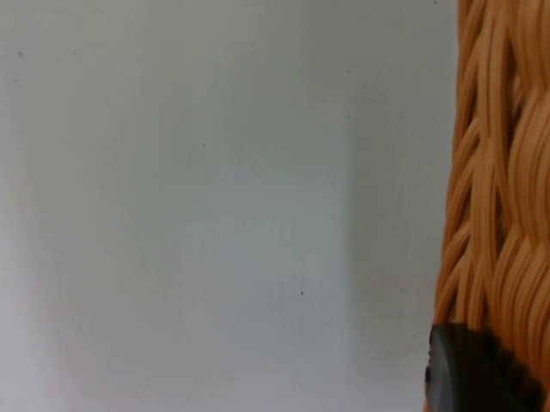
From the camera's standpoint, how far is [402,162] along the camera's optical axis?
285 mm

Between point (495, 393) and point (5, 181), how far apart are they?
0.185 meters

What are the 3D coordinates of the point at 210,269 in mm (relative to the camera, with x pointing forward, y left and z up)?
(247, 32, -25)

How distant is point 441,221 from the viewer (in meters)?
0.305

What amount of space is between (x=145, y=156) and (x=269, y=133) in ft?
0.192

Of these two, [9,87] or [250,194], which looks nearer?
[9,87]

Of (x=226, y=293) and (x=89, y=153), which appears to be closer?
(x=89, y=153)

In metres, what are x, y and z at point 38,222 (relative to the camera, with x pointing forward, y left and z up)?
(0.210, 0.095, -0.003)

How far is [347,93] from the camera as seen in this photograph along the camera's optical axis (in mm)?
262

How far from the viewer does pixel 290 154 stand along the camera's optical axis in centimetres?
25.4

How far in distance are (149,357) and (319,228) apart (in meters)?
0.102

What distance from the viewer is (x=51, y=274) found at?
21.6 centimetres

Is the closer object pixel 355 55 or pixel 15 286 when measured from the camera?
pixel 15 286

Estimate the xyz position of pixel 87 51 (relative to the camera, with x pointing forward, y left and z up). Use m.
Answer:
(0.207, 0.074, 0.064)

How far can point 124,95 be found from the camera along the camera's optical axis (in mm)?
216

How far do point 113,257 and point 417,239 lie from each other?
166 millimetres

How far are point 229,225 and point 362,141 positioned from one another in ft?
0.271

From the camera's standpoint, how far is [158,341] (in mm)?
242

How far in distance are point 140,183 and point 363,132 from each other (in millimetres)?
115

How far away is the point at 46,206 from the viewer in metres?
0.211

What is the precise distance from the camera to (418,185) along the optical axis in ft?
0.958
